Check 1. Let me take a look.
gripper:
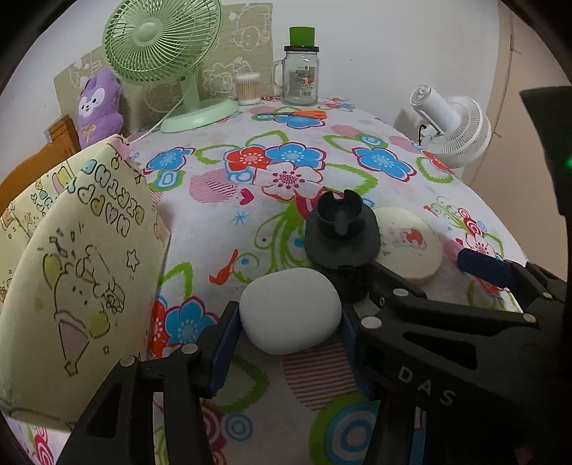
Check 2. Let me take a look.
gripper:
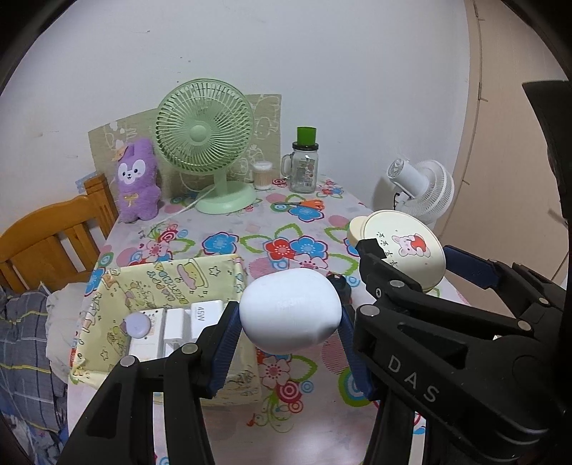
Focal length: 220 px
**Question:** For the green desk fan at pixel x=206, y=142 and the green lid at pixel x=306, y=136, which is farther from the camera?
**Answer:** the green lid

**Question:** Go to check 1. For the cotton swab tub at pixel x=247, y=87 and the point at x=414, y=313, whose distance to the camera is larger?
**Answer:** the cotton swab tub at pixel x=247, y=87

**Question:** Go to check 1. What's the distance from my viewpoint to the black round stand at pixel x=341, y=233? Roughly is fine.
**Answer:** ~142 millimetres

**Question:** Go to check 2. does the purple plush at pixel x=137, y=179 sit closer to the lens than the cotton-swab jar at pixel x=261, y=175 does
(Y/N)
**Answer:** Y

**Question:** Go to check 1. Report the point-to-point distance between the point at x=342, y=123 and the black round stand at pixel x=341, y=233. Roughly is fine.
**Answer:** ~280 millimetres

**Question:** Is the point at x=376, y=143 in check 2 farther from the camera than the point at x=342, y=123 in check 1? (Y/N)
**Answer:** Y

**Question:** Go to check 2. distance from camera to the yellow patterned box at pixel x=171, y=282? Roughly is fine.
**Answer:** ~255 millimetres

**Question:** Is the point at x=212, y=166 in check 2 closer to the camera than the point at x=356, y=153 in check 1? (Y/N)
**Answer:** N

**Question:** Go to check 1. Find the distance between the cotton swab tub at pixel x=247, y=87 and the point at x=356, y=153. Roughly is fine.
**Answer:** ~323 millimetres

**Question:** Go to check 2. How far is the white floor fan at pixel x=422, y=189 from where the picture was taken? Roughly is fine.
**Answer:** ~707 millimetres

